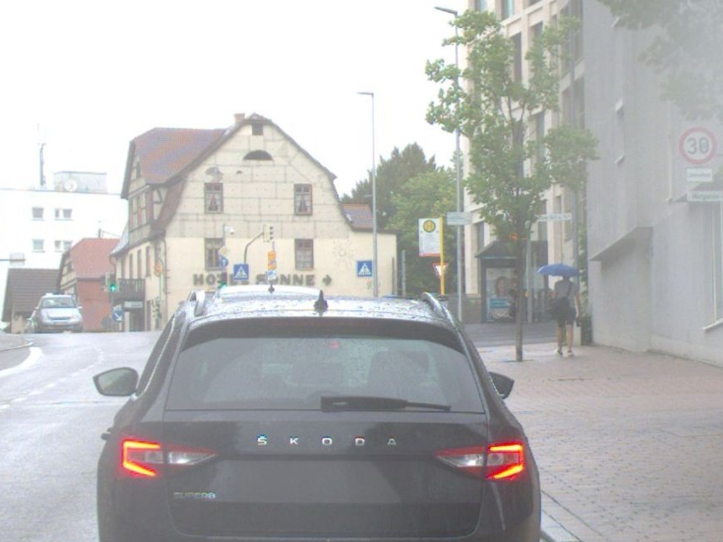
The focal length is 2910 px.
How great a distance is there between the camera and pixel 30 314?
1076 cm

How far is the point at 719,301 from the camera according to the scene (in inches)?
2017

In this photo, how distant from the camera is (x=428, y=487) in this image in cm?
1065

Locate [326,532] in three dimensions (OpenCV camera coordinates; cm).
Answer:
(-13, 95, 1063)

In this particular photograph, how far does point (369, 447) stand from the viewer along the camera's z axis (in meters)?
10.7

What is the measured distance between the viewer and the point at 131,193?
1066 centimetres

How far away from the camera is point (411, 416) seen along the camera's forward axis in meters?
10.7

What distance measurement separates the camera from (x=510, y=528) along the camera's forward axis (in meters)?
10.7

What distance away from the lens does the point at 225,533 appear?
10.6m

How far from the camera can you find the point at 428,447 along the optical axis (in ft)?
34.9
